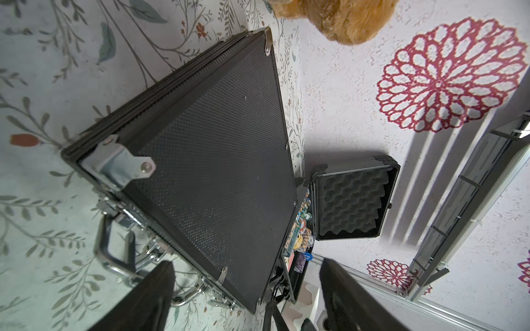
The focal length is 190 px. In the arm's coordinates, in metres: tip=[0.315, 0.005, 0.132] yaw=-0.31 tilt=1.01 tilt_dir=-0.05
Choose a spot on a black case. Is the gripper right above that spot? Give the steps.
Black case: pixel (216, 199)
Spot straight below the gripper: (169, 225)
Gap right in the image: about 0.047 m
Gap up in the image: about 0.000 m
Image right, in the arm's axes = (cos(yaw), sin(yaw)) = (cos(-0.31), sin(-0.31)) = (0.952, -0.305)
Image up, in the arm's axes = (-sin(yaw), cos(yaw)) = (0.305, 0.952)
Move = gap right * image right + gap up * image up = 0.047 * (0.952, -0.305) + 0.000 * (0.305, 0.952) = (0.045, -0.014) m
Target = tip + move = (0.315, 0.005) + (0.045, -0.014) = (0.360, -0.009) m
Distance to move = sqrt(0.045^2 + (-0.014)^2) = 0.047 m
Lined up (within 0.02 m)? 0.047 >= 0.02, so no
